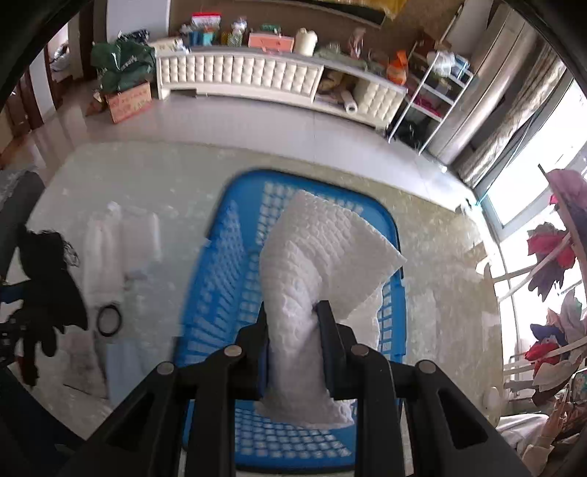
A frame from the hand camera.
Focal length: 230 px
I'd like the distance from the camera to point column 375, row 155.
131.6 centimetres
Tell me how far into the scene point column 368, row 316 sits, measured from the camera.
13.2 centimetres
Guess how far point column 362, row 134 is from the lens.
140.4 centimetres
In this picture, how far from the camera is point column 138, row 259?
26.9 centimetres
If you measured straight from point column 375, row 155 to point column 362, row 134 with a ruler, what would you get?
22.7 centimetres
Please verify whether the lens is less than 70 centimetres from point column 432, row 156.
no
